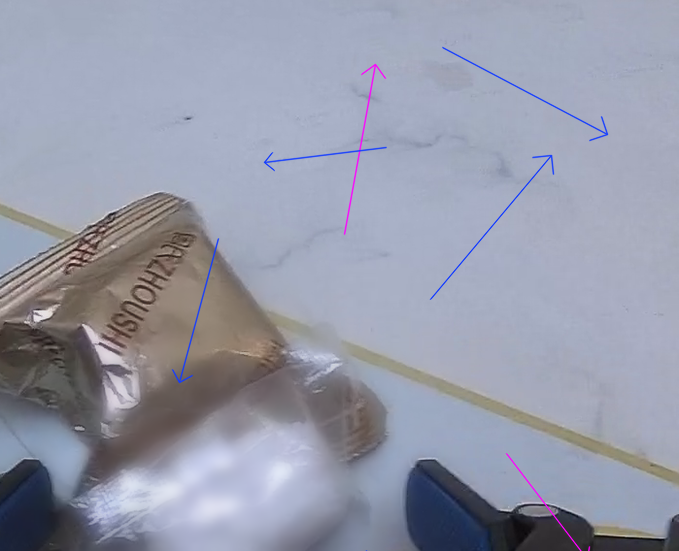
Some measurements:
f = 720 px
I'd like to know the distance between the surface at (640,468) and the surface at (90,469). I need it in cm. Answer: 15.6
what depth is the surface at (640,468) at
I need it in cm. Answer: 20.1
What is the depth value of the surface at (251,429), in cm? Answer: 15.8
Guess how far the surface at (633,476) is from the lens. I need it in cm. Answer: 19.9
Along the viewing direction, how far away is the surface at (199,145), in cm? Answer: 25.0
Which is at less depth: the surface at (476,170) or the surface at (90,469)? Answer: surface at (90,469)
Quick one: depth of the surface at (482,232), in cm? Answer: 24.1
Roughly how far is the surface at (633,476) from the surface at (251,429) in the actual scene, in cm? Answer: 11.8
